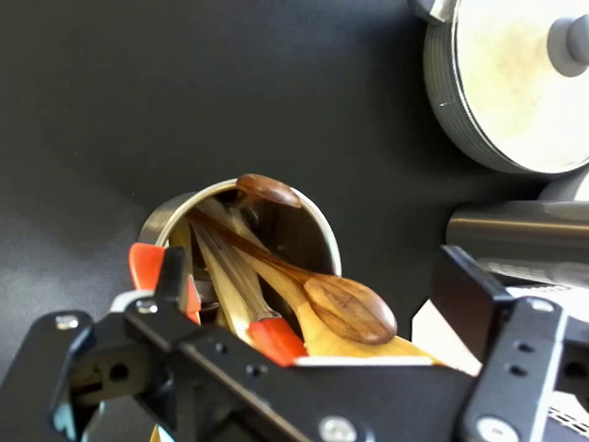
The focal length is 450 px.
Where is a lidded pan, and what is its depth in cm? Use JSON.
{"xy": [515, 86], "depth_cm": 51.1}
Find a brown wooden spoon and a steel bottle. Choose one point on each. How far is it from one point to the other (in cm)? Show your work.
Brown wooden spoon: pixel (352, 309), depth ≈ 30.6 cm
Steel bottle: pixel (538, 242), depth ≈ 45.3 cm
Gap in the image plane ≈ 23.1 cm
Depth gap = 45.3 - 30.6 = 14.7 cm
Distance = √(gap in the image plane² + depth gap²) = √(23.1² + 14.7²) = 27.4 cm
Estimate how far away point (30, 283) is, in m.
0.42
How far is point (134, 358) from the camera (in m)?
0.11
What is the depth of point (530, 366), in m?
0.09
